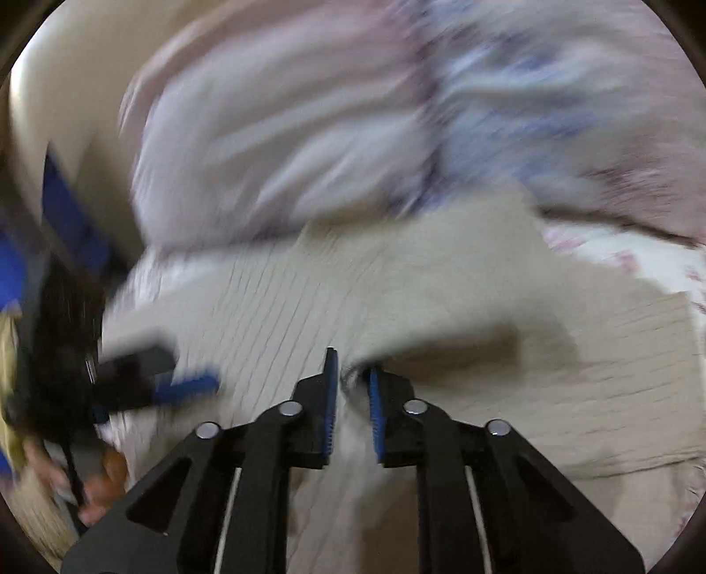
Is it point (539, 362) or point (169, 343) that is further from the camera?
point (169, 343)

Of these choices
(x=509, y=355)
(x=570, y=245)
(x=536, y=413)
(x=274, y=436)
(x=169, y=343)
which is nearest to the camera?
(x=274, y=436)

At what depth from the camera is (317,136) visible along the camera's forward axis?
23.7 cm

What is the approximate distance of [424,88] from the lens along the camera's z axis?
0.215 meters

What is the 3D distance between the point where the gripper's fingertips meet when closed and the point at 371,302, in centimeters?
8.1

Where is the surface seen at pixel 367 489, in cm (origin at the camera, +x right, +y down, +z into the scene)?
(0.8, 10.8, 11.6)

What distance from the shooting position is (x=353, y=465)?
128 millimetres

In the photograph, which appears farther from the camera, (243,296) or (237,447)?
(243,296)

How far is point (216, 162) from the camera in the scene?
0.260 m

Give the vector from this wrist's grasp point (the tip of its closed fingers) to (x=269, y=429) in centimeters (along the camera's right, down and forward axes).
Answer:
(-2.5, 0.4, -6.2)

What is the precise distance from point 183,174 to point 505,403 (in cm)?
39.9

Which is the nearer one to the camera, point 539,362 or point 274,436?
point 274,436

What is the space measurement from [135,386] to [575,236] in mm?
371

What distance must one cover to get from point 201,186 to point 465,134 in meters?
0.309

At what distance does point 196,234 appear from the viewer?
36.7 centimetres

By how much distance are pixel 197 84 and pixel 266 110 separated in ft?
0.343

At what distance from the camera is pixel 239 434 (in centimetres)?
7.1

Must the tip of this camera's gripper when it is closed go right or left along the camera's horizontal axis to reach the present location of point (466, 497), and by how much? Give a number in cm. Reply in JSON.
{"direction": "right", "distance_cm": 2.4}

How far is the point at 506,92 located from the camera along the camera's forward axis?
16.8 centimetres

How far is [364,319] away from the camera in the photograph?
197 mm

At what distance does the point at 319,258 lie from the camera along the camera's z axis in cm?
26.1

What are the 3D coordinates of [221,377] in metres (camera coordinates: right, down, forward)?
(-0.109, 0.075, 0.198)

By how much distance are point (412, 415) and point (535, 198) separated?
263mm

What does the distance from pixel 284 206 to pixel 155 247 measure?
0.352 metres

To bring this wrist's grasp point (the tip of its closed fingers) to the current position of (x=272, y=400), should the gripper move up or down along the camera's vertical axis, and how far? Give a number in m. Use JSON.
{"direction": "down", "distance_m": 0.042}

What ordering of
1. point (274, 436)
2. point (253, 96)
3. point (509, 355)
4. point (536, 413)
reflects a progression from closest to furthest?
point (274, 436) < point (536, 413) < point (509, 355) < point (253, 96)

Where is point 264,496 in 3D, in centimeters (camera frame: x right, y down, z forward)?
(-2.0, 4.6, 4.5)
